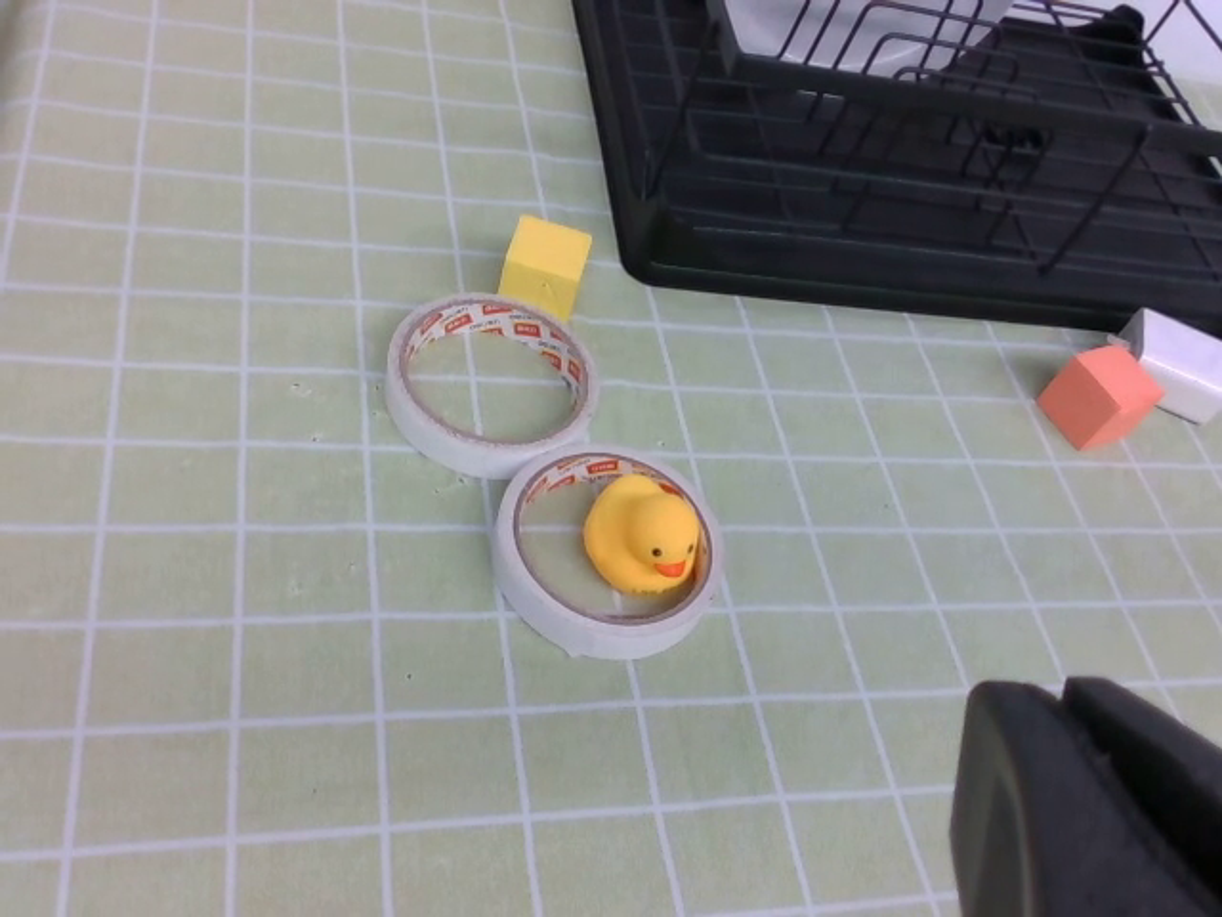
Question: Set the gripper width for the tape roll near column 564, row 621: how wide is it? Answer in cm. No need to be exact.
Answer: Something like 10 centimetres.

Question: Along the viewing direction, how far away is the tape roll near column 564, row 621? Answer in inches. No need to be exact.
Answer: About 17 inches.

